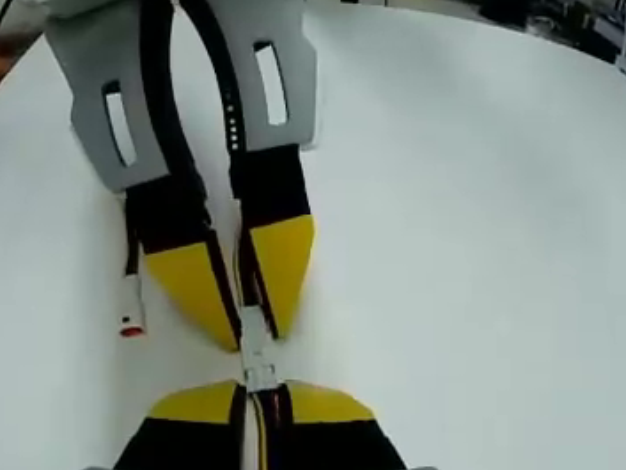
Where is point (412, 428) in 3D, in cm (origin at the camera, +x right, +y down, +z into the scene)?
(4.0, 7.3, 12.5)

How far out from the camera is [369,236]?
182 mm

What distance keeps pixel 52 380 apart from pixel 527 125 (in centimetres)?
38.4

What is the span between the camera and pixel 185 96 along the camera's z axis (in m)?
0.25

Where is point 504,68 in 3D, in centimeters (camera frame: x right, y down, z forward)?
(24.5, -19.8, 38.5)

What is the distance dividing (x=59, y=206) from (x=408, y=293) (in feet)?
0.60

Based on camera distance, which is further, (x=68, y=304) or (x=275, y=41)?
(x=68, y=304)

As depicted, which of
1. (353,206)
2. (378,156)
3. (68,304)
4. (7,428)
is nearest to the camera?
(7,428)

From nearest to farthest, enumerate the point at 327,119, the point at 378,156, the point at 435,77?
the point at 378,156 → the point at 327,119 → the point at 435,77

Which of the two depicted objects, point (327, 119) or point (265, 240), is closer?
point (265, 240)

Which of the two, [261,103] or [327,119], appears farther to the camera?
[327,119]

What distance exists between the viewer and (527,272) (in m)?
0.18

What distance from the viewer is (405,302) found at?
0.528 feet

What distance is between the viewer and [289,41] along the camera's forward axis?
0.10 m

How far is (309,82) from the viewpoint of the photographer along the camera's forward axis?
0.11 m

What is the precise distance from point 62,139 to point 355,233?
0.654 ft

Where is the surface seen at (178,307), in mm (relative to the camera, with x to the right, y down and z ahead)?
(-55, 31, 144)

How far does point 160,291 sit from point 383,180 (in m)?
0.14

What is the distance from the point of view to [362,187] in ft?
0.67

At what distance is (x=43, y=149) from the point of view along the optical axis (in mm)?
195

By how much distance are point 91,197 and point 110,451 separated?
133 mm

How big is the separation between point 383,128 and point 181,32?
249mm

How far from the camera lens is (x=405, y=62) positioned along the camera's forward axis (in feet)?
1.09
